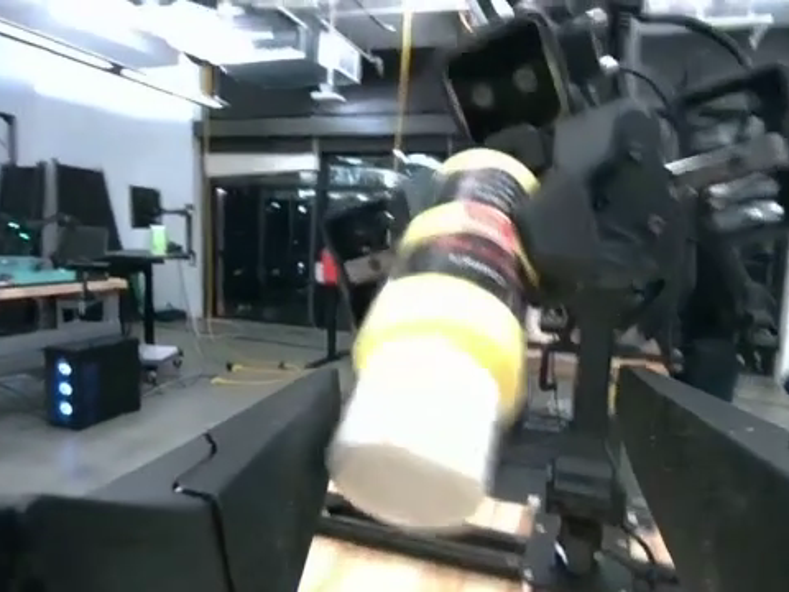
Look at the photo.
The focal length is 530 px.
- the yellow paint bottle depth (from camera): 9.5 centimetres
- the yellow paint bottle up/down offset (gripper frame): up by 1.7 centimetres
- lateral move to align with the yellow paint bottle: left by 1.0 centimetres
